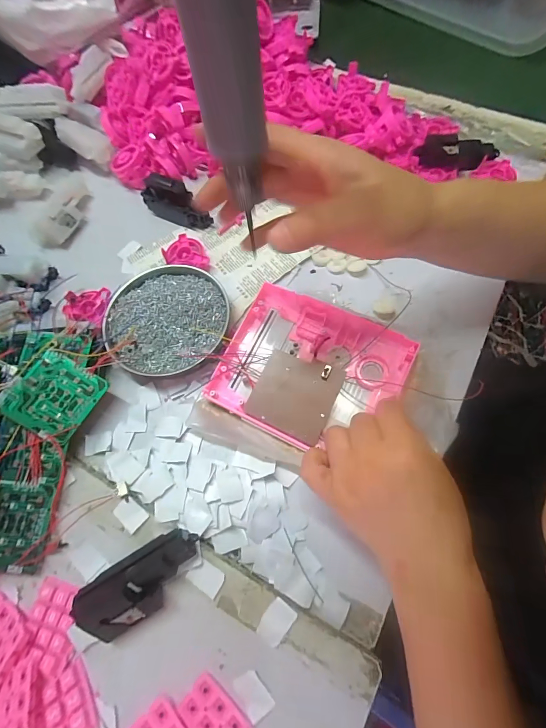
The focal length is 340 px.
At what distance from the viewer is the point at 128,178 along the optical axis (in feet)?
1.520

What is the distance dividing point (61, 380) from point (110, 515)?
0.445 ft

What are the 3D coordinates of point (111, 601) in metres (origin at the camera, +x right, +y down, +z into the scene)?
(-0.122, 0.179, 0.256)

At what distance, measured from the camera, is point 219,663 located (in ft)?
0.871

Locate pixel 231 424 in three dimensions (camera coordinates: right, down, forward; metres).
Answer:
(-0.039, 0.057, 0.318)

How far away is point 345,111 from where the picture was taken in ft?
1.517

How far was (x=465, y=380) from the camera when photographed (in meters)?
0.345

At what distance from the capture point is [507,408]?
0.396 meters

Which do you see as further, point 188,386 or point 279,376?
point 188,386

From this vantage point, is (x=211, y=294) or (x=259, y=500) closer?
(x=259, y=500)

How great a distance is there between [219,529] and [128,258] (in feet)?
1.103

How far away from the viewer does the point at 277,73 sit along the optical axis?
459 mm

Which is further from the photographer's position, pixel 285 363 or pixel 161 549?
pixel 285 363

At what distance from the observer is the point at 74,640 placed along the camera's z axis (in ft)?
0.884

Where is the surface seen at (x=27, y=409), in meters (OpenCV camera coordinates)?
(-0.229, 0.043, 0.318)

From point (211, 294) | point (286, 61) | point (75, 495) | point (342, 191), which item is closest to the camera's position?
point (342, 191)

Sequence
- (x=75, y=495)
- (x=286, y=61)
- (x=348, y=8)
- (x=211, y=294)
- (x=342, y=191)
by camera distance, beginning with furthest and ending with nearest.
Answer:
(x=348, y=8) → (x=286, y=61) → (x=211, y=294) → (x=75, y=495) → (x=342, y=191)

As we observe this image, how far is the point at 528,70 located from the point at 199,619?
3.052 feet

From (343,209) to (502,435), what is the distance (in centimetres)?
34.3

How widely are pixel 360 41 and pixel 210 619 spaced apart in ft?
2.831

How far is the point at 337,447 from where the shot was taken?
0.251 metres

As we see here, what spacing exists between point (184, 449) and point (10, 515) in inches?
6.24

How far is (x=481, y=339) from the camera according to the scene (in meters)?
0.370
